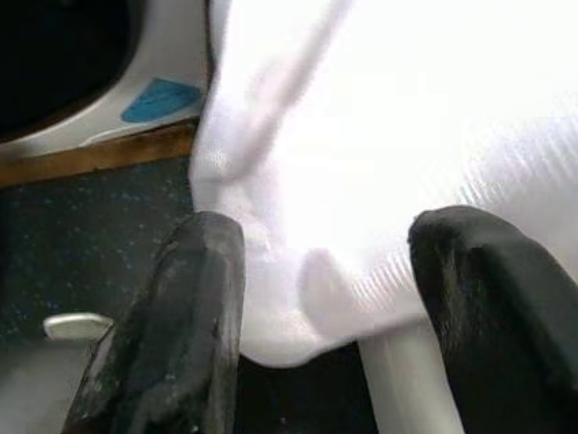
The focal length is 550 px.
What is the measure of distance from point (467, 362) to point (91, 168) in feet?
2.33

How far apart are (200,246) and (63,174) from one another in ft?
2.32

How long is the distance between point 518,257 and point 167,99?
62.7 cm

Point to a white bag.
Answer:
[448,63]

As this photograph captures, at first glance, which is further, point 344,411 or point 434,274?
point 344,411

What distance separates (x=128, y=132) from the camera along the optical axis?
72.2cm

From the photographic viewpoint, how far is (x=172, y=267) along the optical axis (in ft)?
0.23

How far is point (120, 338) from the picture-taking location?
0.06 metres

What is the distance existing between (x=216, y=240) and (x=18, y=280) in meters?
0.64

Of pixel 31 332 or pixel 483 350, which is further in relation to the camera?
pixel 31 332

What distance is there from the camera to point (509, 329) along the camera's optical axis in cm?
6.8

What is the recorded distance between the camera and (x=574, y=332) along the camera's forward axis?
0.06m

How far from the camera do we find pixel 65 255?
2.091 feet

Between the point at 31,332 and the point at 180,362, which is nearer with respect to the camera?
the point at 180,362

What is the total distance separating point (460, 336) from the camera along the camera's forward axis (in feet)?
0.27

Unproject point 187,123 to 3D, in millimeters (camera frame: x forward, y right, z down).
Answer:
(745, -140, -129)

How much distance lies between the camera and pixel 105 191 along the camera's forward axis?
25.69 inches

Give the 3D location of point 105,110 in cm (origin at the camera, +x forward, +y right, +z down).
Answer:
(62.4, -21.4, -12.4)
